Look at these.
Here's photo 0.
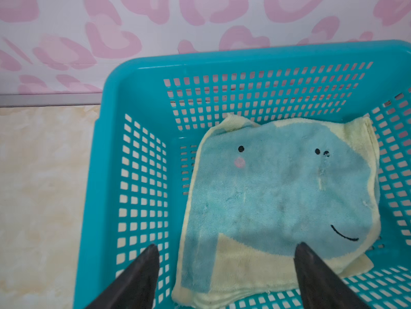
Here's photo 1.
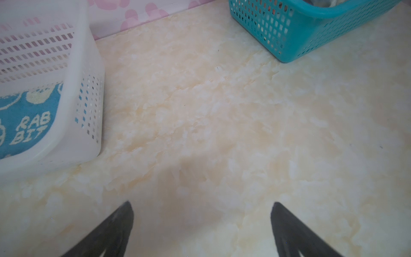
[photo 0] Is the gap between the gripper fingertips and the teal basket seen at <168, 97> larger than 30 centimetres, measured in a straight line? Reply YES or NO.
NO

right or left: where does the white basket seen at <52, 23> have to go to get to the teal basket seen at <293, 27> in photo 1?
Right

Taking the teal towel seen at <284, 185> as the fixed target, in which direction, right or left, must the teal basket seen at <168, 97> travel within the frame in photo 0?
Right

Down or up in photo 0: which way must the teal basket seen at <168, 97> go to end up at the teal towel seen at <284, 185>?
Down

